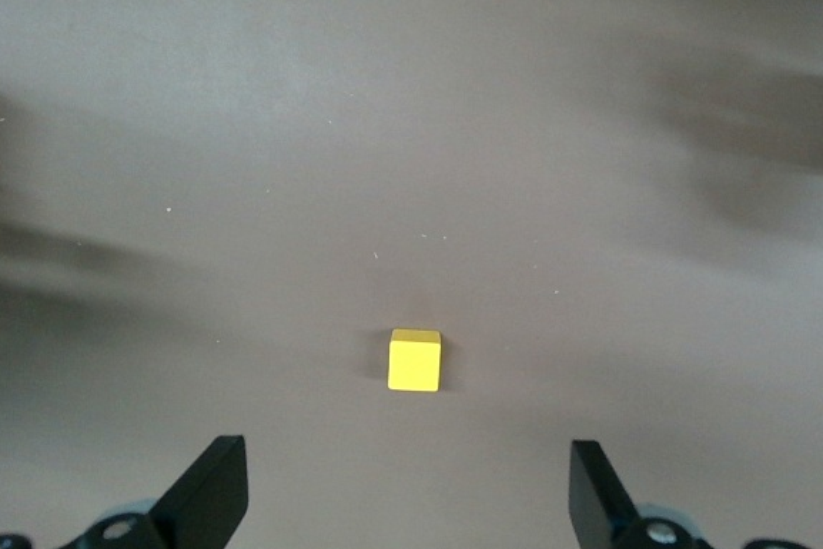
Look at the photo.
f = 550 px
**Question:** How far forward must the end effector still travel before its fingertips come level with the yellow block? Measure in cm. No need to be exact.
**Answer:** 37 cm

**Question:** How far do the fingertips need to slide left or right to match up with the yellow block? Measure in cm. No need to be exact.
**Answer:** 2 cm left

